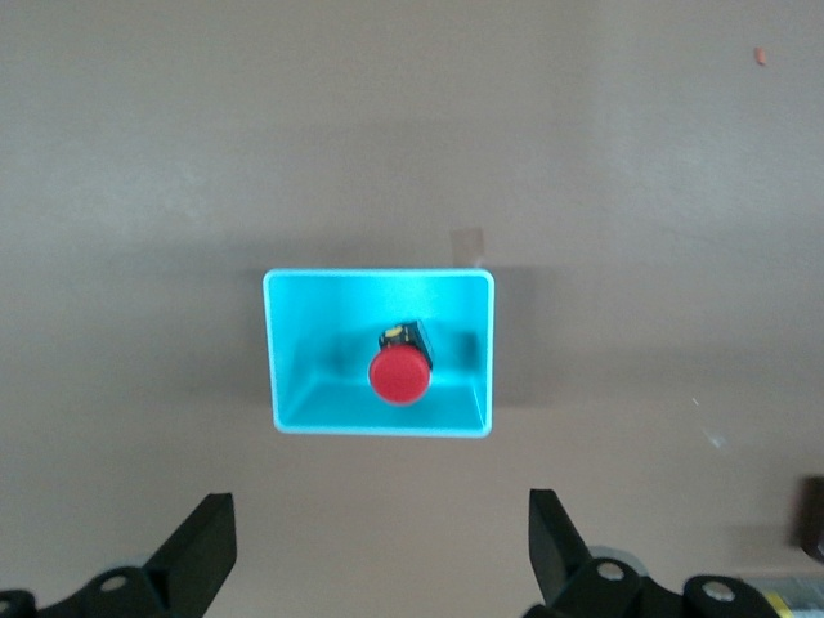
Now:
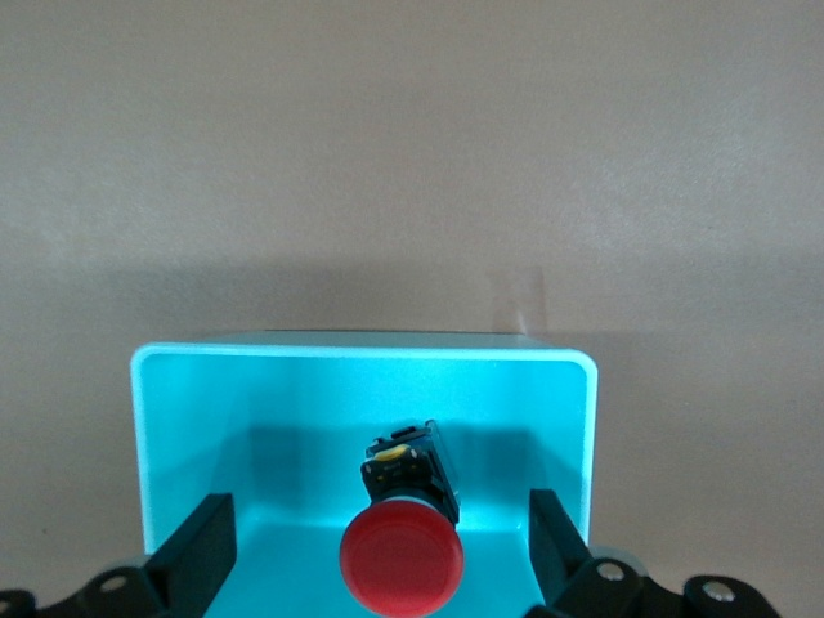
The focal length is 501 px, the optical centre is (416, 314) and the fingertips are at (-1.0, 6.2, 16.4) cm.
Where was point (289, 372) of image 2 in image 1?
[334, 290]
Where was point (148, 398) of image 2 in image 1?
[271, 302]
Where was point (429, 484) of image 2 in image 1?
[413, 343]
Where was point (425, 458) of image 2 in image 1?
[412, 334]
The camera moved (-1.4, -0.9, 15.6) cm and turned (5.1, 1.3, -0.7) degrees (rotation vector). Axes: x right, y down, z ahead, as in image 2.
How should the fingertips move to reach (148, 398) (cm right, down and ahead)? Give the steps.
Match in image 1: (271, 302)
Lens distortion: small
Corrected for the turn = (271, 302) rotated by (-5.1, -1.3, 0.7) degrees = (258, 345)
Parallax in x = 258 - 148 = 110 px
Pixels from centre = 258 - 416 = -158 px
Depth = (focal length * move right - pixels from centre * move ahead) / parallax = (501 * (-1.4) - (-158) * 15.6) / 110 = (-701.4 - (-2464.8)) / 110 = 1763.4 / 110 = 16.0 cm
Right of the camera = (x - centre x) * depth / focal length = (148 - 416) * 16.0 / 501 = -8.6 cm
Down from the camera = (y - centre y) * depth / focal length = (398 - 314) * 16.0 / 501 = 2.7 cm
From the fingertips = (right, down, depth) - fingertips = (-8.6, 2.7, 16.0) - (-1.0, 6.2, 16.4) = (-7.6, -3.5, -0.4) cm
Between the fingers? no
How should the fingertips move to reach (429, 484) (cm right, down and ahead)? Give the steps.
Match in image 1: (413, 343)
Lens distortion: small
Corrected for the turn = (413, 343) rotated by (-5.1, -1.3, 0.7) degrees = (401, 388)
Parallax in y = 388 - 484 = -96 px
Pixels from centre = 388 - 314 = 74 px
Depth = (focal length * move down - pixels from centre * move ahead) / parallax = (501 * (-0.9) - 74 * 15.6) / (-96) = (-450.9 - 1154.4) / (-96) = -1605.3 / (-96) = 16.7 cm
Right of the camera = (x - centre x) * depth / focal length = (429 - 416) * 16.7 / 501 = 0.4 cm
Down from the camera = (y - centre y) * depth / focal length = (484 - 314) * 16.7 / 501 = 5.7 cm
From the fingertips = (right, down, depth) - fingertips = (0.4, 5.7, 16.7) - (-1.0, 6.2, 16.4) = (1.4, -0.5, 0.3) cm
Between the fingers? yes
